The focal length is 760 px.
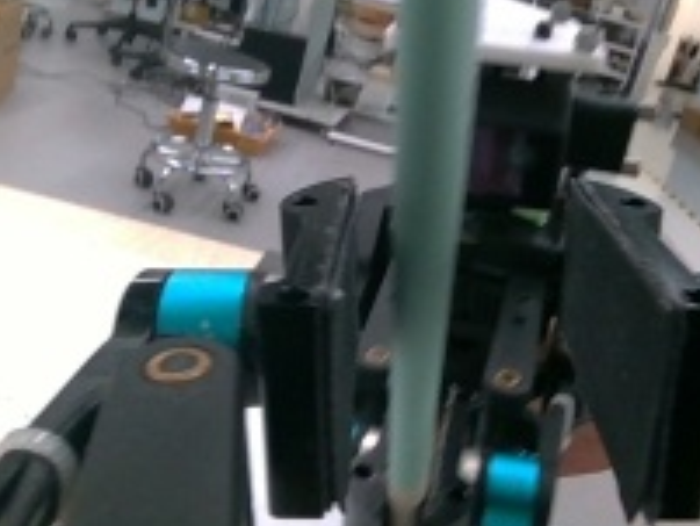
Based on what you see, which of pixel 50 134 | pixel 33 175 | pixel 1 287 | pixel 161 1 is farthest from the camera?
pixel 161 1

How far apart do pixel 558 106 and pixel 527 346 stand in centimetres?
6.5

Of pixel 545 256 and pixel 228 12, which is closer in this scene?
pixel 545 256

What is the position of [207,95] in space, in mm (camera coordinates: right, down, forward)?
(-424, -502, 2256)

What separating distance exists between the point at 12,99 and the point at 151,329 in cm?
318.3

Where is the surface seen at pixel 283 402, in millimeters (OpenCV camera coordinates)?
(-7, 15, 84)

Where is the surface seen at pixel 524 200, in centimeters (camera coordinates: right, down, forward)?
(4.9, -1.8, 20.8)

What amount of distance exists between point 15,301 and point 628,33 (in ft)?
17.215

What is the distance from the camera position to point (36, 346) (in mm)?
421

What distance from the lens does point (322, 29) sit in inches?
143.83

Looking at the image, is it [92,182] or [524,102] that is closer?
[524,102]

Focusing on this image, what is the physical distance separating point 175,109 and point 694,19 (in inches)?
145.82

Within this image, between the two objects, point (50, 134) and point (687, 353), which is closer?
point (687, 353)

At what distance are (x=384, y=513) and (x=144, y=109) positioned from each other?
329.4cm

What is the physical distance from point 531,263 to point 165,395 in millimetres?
146

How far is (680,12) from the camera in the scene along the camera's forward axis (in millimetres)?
4953

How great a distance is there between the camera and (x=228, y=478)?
0.190ft

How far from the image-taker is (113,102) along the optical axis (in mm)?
3192

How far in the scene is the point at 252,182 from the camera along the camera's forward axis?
2.603 m

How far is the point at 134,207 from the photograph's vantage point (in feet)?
7.424

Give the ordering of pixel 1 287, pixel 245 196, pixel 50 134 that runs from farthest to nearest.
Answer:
pixel 50 134 > pixel 245 196 > pixel 1 287

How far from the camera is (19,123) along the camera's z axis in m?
2.709

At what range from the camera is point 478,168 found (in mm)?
206
